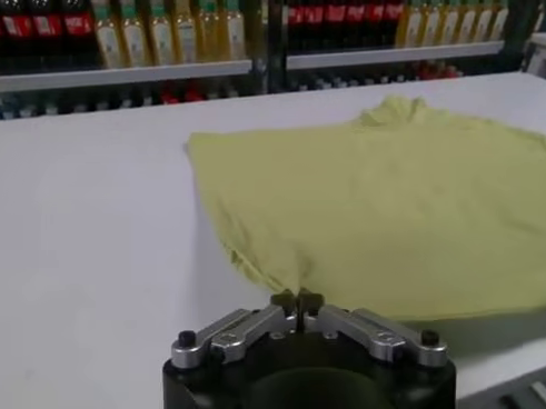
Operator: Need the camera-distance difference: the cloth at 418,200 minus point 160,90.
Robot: about -835 millimetres
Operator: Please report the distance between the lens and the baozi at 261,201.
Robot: I don't see any baozi in this image.
